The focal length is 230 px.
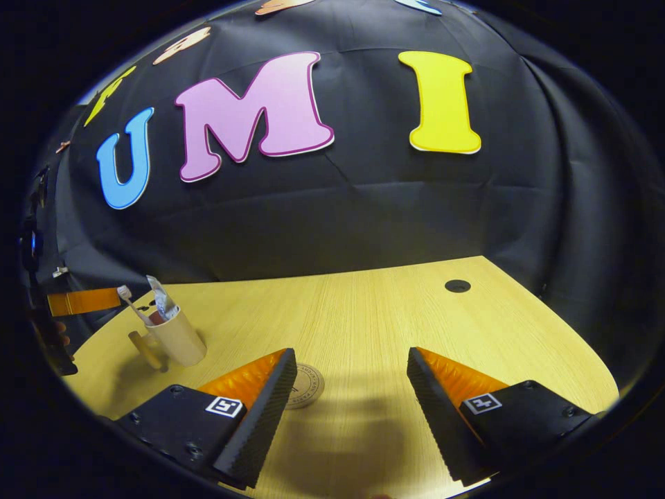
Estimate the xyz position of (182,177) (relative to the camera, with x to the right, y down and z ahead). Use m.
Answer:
(-0.367, -0.198, 0.425)

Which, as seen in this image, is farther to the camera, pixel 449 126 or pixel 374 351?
pixel 449 126

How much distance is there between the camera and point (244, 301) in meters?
0.472

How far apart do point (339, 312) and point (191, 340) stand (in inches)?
10.37

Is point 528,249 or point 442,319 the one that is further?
point 528,249

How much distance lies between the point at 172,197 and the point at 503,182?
2.676ft

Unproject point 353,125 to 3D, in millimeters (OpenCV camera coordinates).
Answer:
(37, -274, 373)

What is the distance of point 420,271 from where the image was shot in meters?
0.471

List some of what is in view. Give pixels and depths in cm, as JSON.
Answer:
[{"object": "cup", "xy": [177, 338], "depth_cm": 24.9}, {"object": "round coaster", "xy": [305, 388], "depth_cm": 21.7}]

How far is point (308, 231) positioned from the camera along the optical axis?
0.492 meters

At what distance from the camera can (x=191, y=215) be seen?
481 millimetres

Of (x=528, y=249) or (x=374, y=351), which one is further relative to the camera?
(x=528, y=249)

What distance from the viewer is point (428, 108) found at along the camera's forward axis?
1.098 ft

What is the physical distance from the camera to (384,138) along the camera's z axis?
0.380 meters

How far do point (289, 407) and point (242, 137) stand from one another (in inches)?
20.58

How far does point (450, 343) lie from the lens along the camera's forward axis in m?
0.242

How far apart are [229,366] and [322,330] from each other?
163 millimetres

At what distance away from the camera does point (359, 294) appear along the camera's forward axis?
0.426 m
